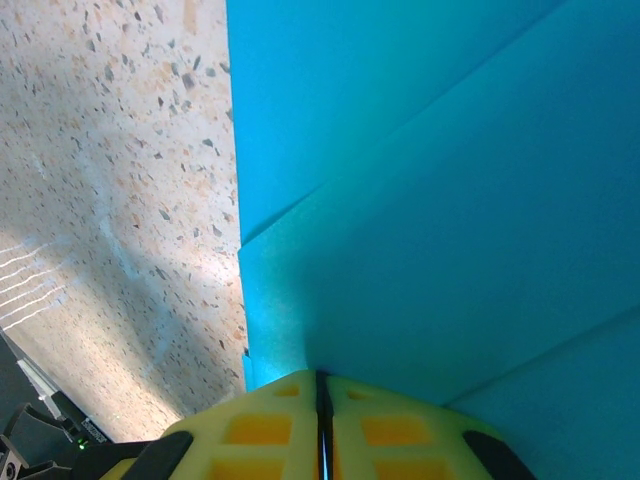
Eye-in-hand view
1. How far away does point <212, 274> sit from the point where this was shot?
roughly 10.2 centimetres
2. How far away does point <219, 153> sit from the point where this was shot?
roughly 7.8 centimetres
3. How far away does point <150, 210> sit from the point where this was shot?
roughly 10.7 centimetres
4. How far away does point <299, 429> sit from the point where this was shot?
roughly 6.3 centimetres
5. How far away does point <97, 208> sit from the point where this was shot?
roughly 13.0 centimetres
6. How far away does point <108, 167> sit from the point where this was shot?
roughly 11.1 centimetres
